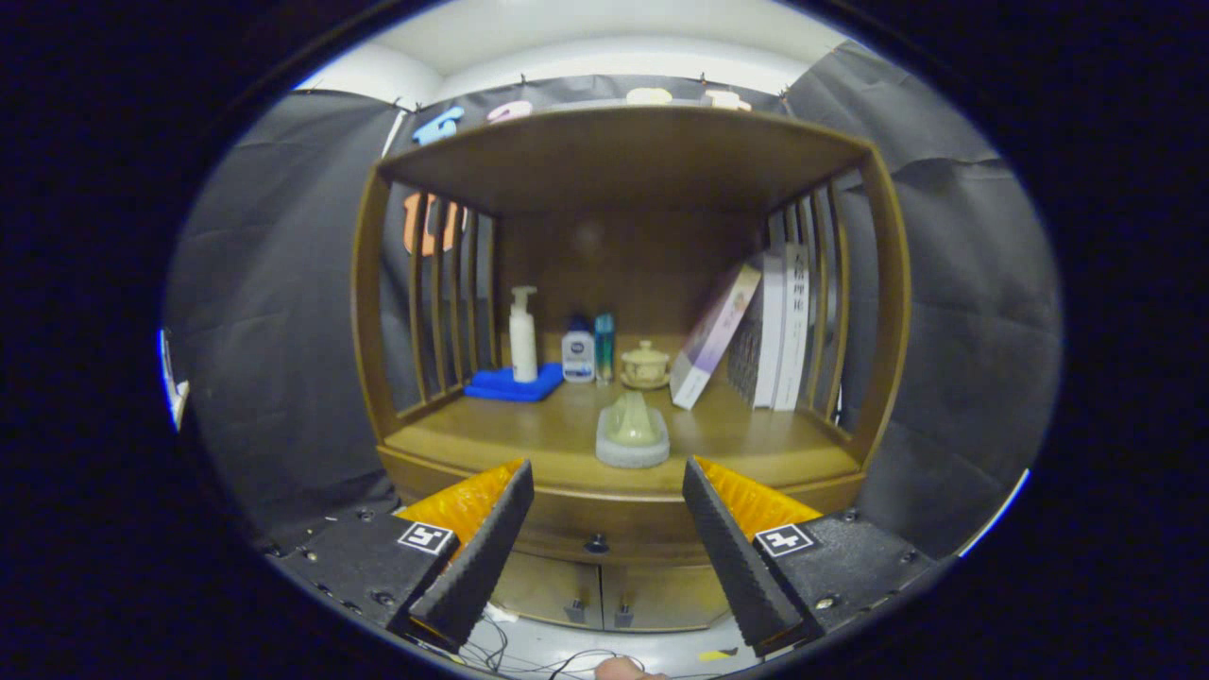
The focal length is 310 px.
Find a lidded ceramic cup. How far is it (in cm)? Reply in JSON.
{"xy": [645, 365], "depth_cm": 49.3}
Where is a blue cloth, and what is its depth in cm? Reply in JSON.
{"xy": [510, 389], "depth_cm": 45.6}
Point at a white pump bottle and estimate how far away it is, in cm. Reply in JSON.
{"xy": [521, 335], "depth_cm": 51.1}
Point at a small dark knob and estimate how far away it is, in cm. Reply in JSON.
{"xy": [597, 544], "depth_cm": 22.5}
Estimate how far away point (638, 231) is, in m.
0.522
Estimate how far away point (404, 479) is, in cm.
25.5
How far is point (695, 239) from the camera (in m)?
0.512
